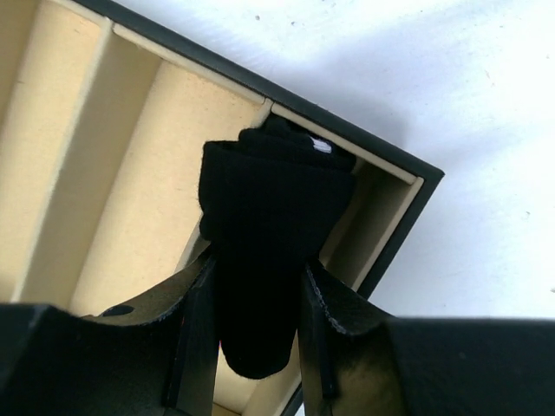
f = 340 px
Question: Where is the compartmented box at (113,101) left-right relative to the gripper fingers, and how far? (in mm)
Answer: left: 59

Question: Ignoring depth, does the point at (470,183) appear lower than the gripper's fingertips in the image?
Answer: no

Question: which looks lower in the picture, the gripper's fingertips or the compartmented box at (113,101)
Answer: the gripper's fingertips

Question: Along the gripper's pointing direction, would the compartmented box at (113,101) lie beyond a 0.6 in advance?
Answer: yes

